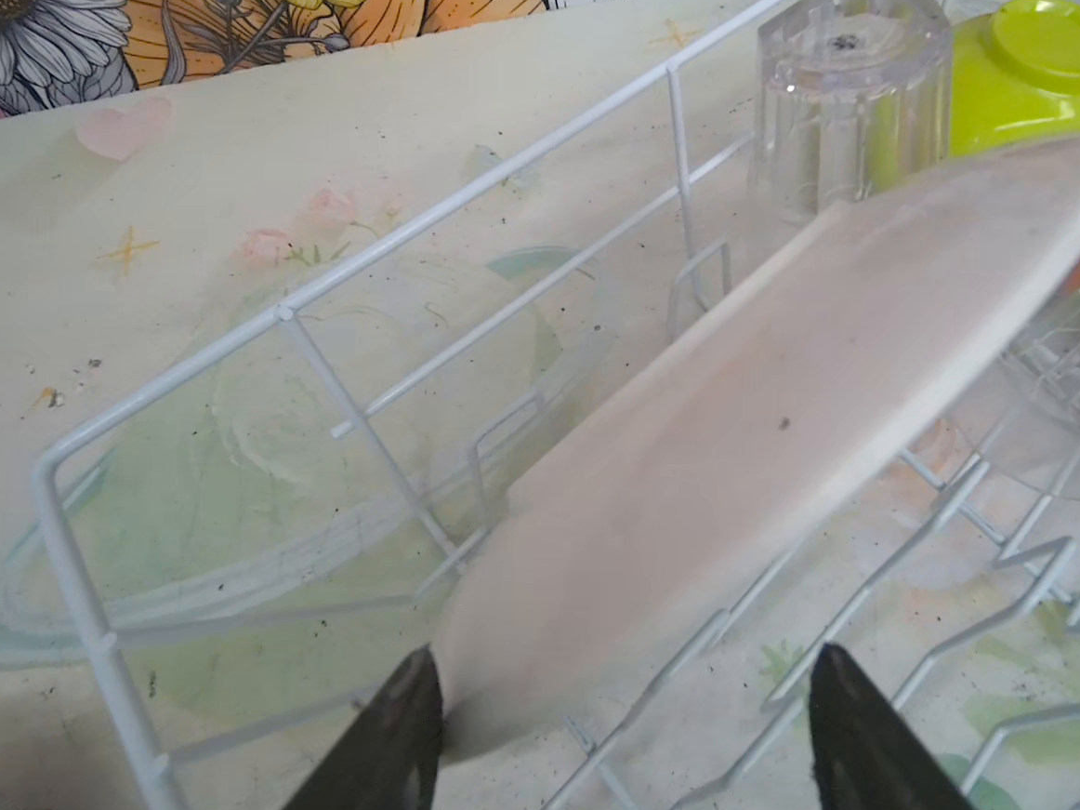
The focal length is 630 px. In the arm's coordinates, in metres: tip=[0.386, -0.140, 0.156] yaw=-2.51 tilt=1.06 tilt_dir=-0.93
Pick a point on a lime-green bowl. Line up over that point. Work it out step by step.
Lime-green bowl: pixel (1039, 78)
Going straight down, the gripper lands at: (624, 693)
Error right in the picture ≈ 0.170 m
Error up in the picture ≈ 0.212 m
Picture right, in the arm's axes = (cos(yaw), sin(yaw)) = (cos(-2.51), sin(-2.51)) = (-0.807, -0.590)
Picture up, in the arm's axes = (-sin(yaw), cos(yaw)) = (0.590, -0.807)
Move = error right × picture right + error up × picture up = 0.170 × (-0.807, -0.590) + 0.212 × (0.590, -0.807) = (-0.012, -0.271) m
Goal = tip + move = (0.386, -0.140) + (-0.012, -0.271) = (0.374, -0.411) m
Length of the move = √((-0.012)² + (-0.271)²) = 0.271 m
Lined up before the move (within 0.02 m)? 0.271 ≥ 0.02, so no
